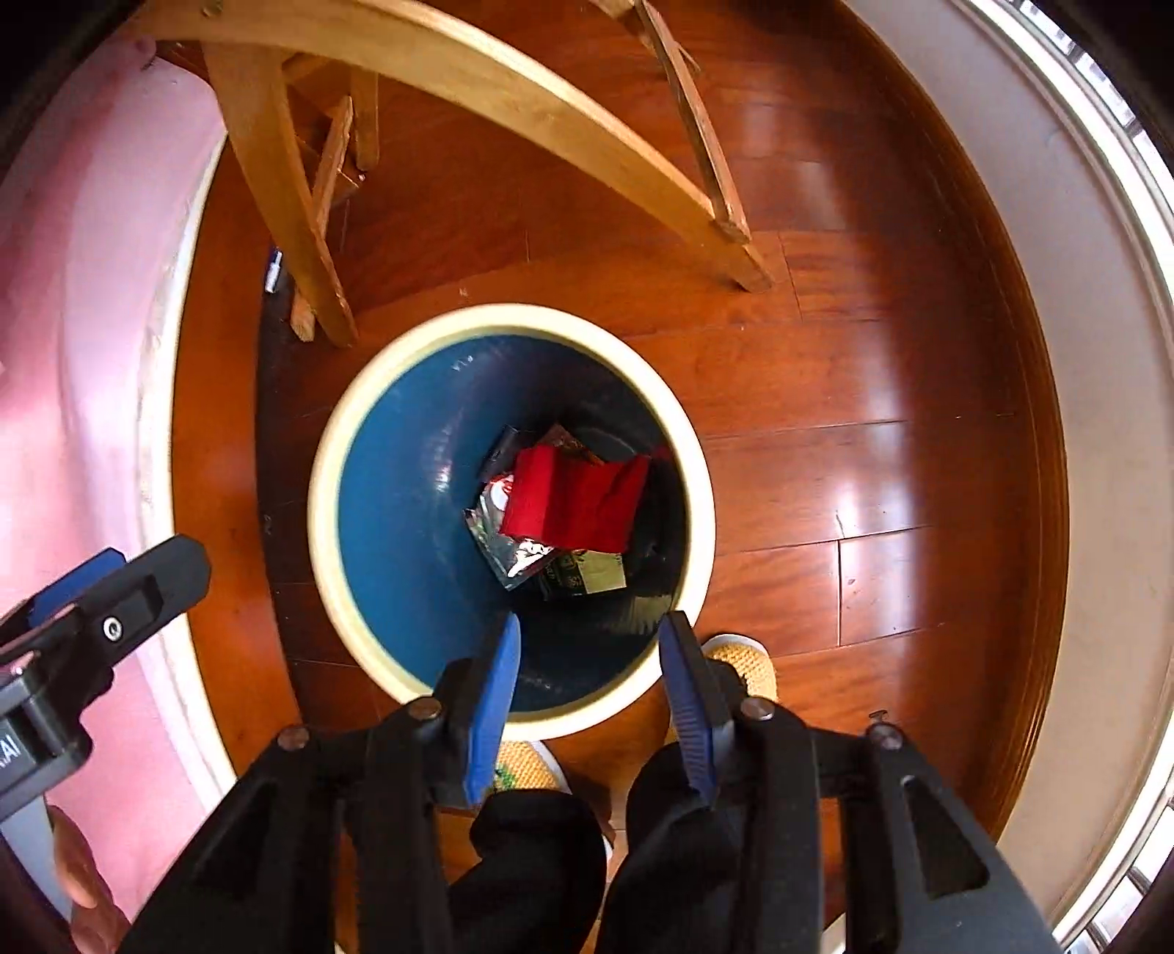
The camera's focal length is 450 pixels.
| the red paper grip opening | 11.3 cm |
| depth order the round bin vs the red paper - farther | The red paper |
